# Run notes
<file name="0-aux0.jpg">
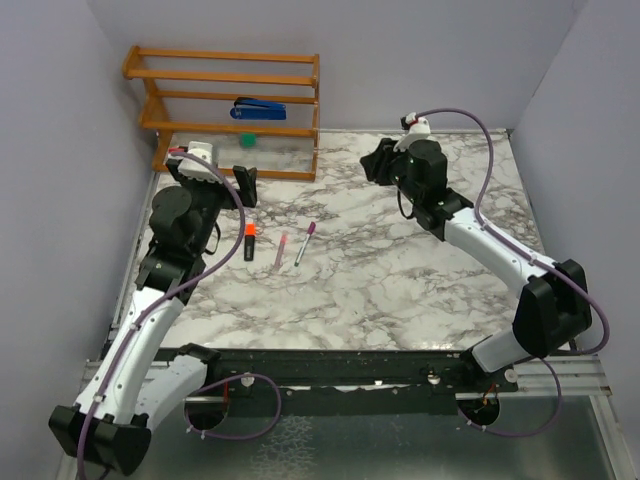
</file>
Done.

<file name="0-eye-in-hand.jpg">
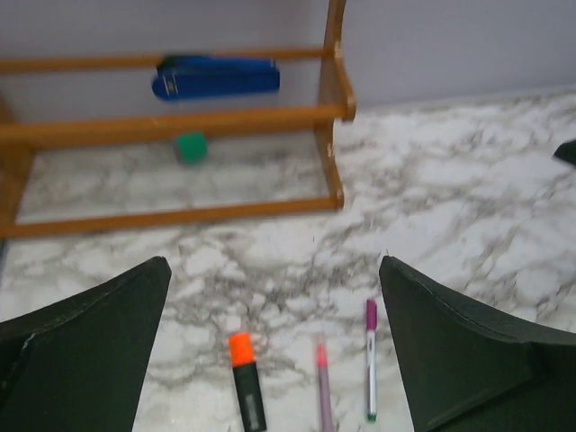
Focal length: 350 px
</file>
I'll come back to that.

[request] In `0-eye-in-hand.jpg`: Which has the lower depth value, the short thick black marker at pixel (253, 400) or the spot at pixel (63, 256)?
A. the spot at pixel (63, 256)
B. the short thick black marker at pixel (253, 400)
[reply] B.
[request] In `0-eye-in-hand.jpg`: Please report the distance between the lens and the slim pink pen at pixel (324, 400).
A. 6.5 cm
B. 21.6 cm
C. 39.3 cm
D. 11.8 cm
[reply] C.
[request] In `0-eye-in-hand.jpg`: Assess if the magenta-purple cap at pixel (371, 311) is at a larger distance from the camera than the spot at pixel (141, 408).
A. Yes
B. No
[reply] A.
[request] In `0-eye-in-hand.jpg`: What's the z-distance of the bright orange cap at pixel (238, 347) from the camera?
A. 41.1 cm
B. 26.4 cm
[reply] A.
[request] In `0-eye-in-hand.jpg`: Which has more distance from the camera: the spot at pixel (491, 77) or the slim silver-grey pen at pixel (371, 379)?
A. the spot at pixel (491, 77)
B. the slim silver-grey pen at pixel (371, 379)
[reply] A.
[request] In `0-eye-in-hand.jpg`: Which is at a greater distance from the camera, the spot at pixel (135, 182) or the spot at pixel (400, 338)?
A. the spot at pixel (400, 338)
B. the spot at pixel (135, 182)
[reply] B.
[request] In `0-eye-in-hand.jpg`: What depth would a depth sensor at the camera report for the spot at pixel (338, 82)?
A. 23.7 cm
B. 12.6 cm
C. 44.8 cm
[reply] C.
